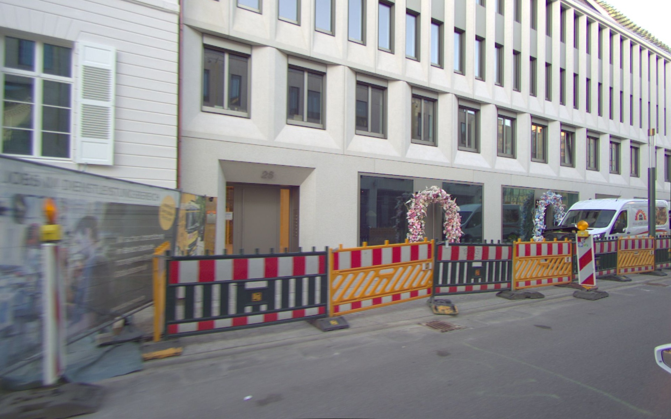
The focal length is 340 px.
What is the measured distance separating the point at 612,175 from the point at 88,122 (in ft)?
87.2

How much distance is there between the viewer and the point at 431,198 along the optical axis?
13346 mm

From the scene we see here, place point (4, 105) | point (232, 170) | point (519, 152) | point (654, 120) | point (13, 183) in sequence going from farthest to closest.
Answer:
1. point (654, 120)
2. point (519, 152)
3. point (232, 170)
4. point (4, 105)
5. point (13, 183)

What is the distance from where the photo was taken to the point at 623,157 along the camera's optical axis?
72.0 feet

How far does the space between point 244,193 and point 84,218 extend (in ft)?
25.5

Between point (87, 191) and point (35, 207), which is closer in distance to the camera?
point (35, 207)

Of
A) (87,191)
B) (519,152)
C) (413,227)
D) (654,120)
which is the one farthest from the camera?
(654,120)

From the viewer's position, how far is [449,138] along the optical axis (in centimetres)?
1441

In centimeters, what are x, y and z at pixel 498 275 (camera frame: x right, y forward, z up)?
(320, 685, -121)

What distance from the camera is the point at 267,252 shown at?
4408 millimetres

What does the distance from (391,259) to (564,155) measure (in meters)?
18.9

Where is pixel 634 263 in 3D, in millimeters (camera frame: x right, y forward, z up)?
(8457, 9822, -1410)

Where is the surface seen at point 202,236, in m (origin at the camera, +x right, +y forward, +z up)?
(-3.76, 9.57, -0.66)

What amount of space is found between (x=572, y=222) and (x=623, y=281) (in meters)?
5.55

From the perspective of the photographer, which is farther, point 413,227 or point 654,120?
point 654,120

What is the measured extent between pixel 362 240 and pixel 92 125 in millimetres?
7084

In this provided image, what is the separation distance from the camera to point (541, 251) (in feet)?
25.1

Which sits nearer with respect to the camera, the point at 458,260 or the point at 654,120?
the point at 458,260

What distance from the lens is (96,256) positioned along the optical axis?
4.10m

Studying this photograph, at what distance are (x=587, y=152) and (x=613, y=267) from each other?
14.3m

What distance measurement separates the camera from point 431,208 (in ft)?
46.4

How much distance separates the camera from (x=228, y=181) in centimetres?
1130

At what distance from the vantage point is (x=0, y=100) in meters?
7.50
